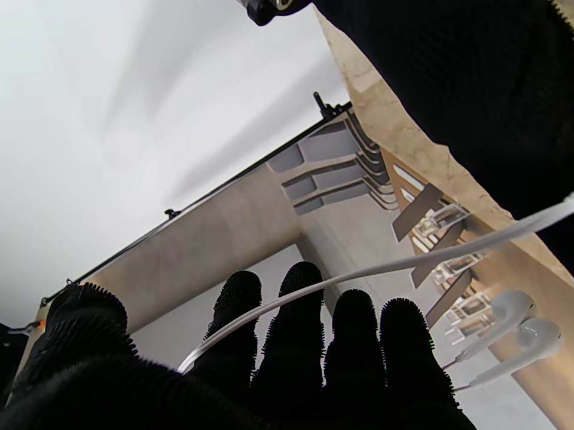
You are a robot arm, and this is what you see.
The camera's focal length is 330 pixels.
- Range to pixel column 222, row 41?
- From where the picture was taken, pixel column 222, row 41 is about 52.7in away.
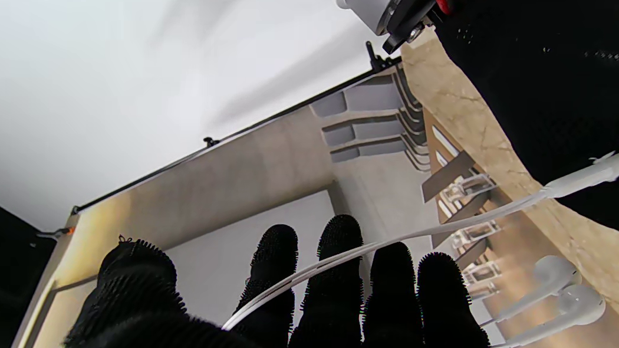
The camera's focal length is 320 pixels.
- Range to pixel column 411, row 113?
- From where the picture was taken, pixel column 411, row 113 is about 34.7in away.
